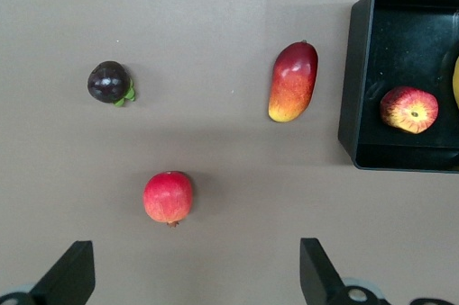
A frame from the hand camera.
Q1. Does a rightward nudge carry the apple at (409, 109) toward the centre or away from the centre of the image?
A1. away from the centre

Q2. Knock the elongated red-and-yellow fruit at (295, 68) into the apple: which way does the apple go on camera, right or left?
A2. right

